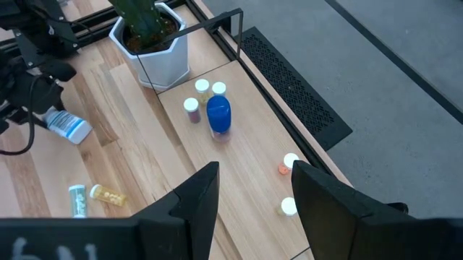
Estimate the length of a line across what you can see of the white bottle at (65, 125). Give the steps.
Physical size ≈ 4.6 cm
Edge pixels: (60, 135), (72, 115)
Size in pixels = √((72 - 60)² + (135 - 115)²) = 23 px
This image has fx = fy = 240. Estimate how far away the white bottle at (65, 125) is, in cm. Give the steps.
Distance from the camera = focal length × physical size / size in pixels = 240 × 4.6 / 23 = 48.0 cm
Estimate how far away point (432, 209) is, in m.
1.288
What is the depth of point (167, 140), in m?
0.514
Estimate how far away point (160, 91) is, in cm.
55.7
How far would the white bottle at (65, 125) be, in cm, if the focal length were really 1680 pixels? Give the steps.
Distance from the camera = focal length × physical size / size in pixels = 1680 × 4.6 / 23 = 336.0 cm
